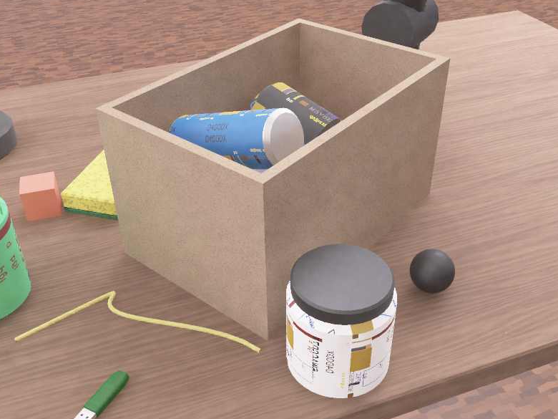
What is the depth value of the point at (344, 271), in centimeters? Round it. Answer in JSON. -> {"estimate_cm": 50}
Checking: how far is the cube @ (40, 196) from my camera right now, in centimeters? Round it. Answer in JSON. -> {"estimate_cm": 71}
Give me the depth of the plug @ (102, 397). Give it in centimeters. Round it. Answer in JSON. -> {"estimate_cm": 51}
